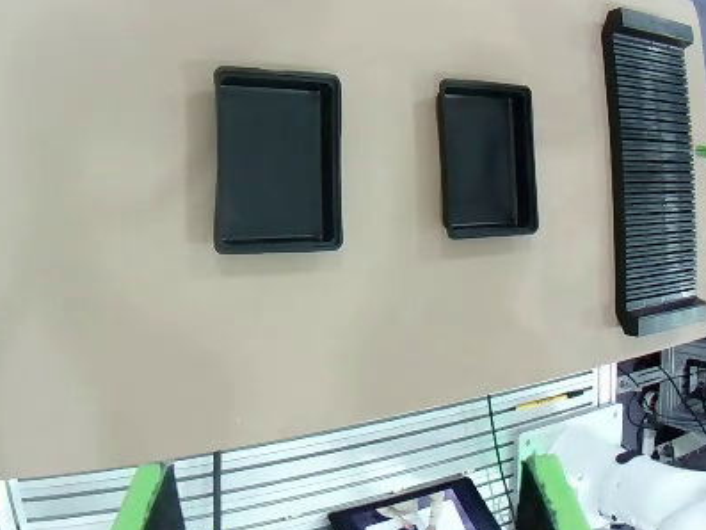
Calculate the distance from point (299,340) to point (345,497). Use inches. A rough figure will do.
13 in.
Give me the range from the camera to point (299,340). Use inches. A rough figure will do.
28 in.
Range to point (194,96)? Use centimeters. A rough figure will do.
64 cm.
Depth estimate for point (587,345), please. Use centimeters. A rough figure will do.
89 cm.
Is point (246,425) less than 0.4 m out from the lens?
No.
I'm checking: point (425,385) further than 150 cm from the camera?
No.
